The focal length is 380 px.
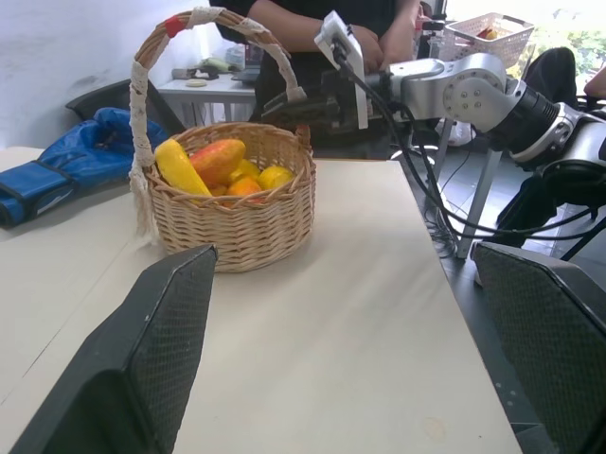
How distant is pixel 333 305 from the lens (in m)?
0.374

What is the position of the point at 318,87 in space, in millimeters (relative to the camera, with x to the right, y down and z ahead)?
(17, -143, 379)

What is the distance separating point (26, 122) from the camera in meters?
0.765

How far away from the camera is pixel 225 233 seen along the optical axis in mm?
366

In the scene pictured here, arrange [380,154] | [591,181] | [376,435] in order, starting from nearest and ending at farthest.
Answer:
[376,435] < [591,181] < [380,154]

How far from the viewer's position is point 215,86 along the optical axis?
1.107 metres

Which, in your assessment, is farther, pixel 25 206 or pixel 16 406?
pixel 25 206

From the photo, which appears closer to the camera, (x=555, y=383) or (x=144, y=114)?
(x=555, y=383)

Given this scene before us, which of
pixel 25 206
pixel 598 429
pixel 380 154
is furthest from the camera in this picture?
pixel 380 154

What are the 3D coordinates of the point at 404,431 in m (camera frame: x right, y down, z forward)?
(0.074, 0.149, 0.267)

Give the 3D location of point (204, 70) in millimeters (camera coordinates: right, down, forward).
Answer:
(-317, -509, 1200)

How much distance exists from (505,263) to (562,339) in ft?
0.077

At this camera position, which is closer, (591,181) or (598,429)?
(598,429)

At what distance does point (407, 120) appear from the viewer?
1.271 ft

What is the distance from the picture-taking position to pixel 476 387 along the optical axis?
0.299m

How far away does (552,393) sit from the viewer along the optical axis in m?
0.071

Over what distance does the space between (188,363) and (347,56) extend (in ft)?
1.057

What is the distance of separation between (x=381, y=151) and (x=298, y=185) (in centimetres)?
45.8

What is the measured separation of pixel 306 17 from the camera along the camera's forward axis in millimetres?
722

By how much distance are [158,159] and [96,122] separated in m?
0.296

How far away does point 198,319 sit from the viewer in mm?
86

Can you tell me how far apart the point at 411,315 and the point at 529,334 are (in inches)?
11.82

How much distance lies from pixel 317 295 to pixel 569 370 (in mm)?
321
